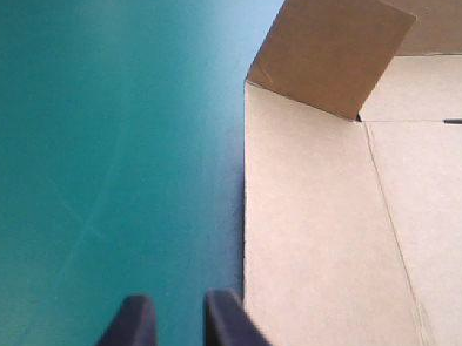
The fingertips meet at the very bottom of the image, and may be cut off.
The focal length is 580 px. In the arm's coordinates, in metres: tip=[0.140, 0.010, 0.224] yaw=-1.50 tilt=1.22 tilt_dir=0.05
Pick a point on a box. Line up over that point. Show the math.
Box: at (401, 217)
Spot straight below the gripper: below the image
Error right in the image ≈ 0.128 m
Error up in the image ≈ 0.151 m
Image right, in the arm's axes = (cos(yaw), sin(yaw)) = (cos(-1.50), sin(-1.50)) = (0.071, -0.997)
Image up, in the arm's axes = (-sin(yaw), cos(yaw)) = (0.997, 0.071)
Move = error right × image right + error up × image up = 0.128 × (0.071, -0.997) + 0.151 × (0.997, 0.071) = (0.160, -0.117) m
Goal = tip + move = (0.140, 0.010) + (0.160, -0.117) = (0.300, -0.107) m
Distance to move = √(0.160² + (-0.117)²) = 0.198 m
Already lined up (within 0.02 m)? 0.198 ≥ 0.02, so no
